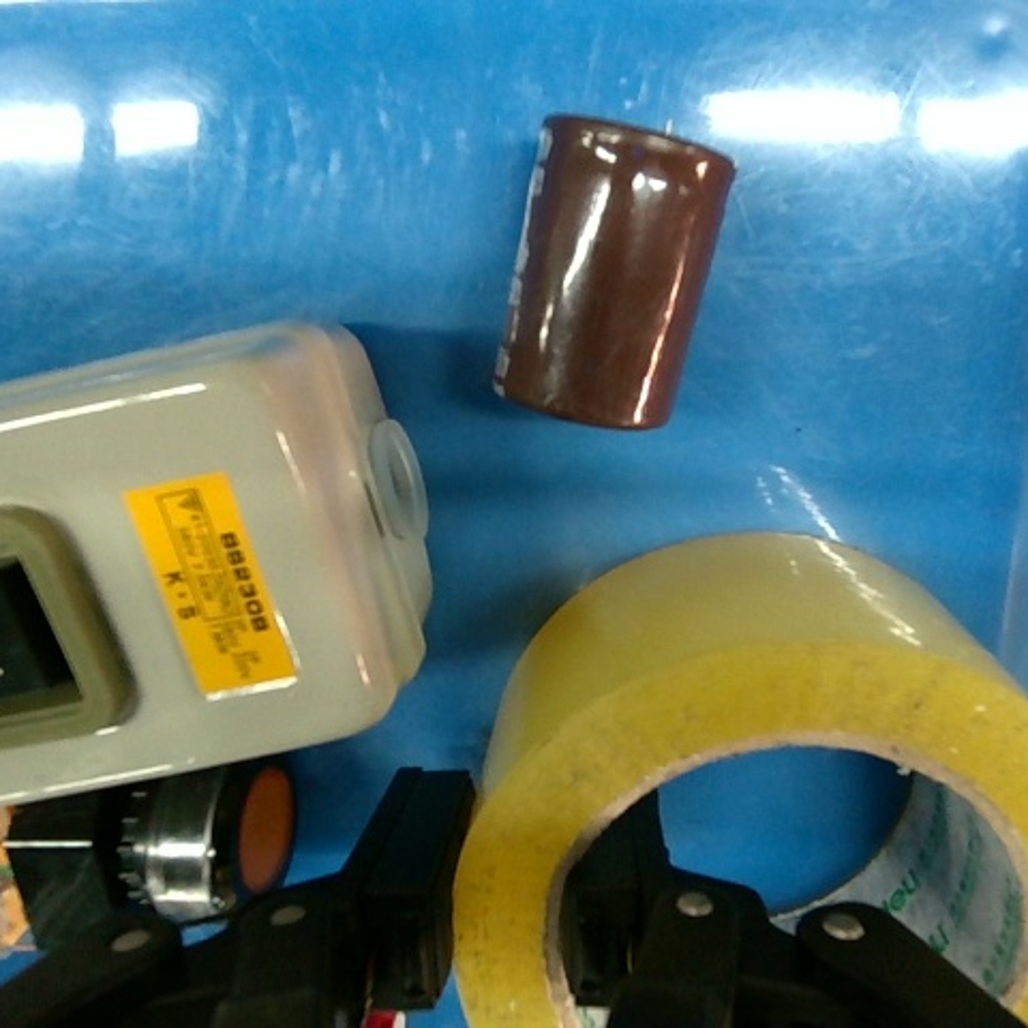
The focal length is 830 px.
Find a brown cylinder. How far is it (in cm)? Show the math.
Position in the image: (615, 268)
Endpoints: (571, 421), (644, 130)
Span in pixels = √((644 - 571)² + (421 - 130)²) = 300 px
Actual span ≈ 4.2 cm
Depth = focal length · actual span / span in pixels = 830 · 4.2 / 300 = 11.6 cm
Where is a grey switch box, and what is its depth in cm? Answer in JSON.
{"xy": [114, 577], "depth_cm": 10.7}
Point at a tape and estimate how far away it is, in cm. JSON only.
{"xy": [797, 664], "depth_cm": 11.5}
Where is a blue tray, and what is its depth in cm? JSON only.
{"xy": [202, 215], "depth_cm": 14.1}
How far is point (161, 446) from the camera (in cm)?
10.3
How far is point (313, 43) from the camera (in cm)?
13.3
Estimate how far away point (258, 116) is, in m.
0.136
